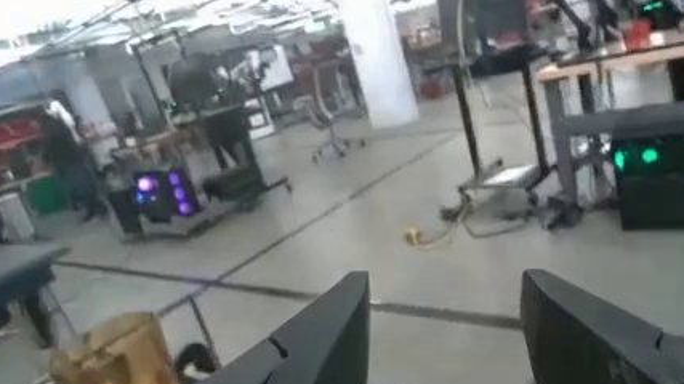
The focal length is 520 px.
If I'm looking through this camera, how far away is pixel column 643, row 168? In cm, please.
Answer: 225.1 cm
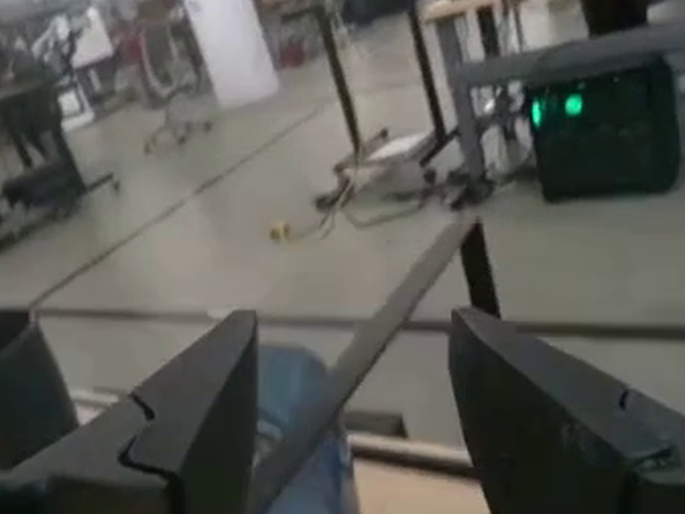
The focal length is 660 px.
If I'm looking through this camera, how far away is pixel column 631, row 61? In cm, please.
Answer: 224.6 cm
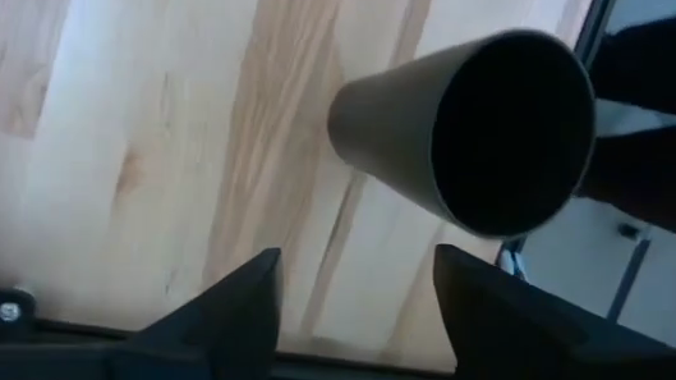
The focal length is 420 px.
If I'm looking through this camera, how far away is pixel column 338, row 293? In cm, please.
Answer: 28.8 cm
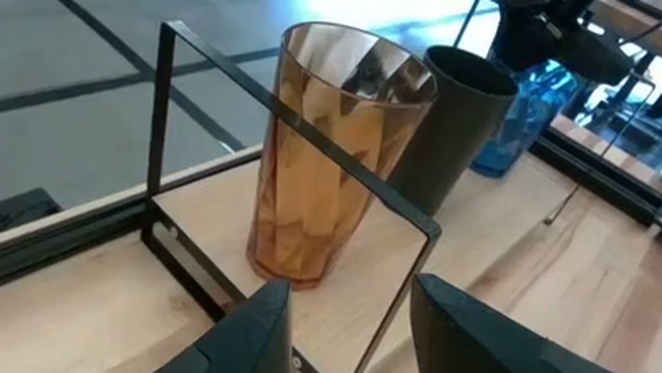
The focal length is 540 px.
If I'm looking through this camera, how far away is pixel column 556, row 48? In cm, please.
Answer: 48.9 cm
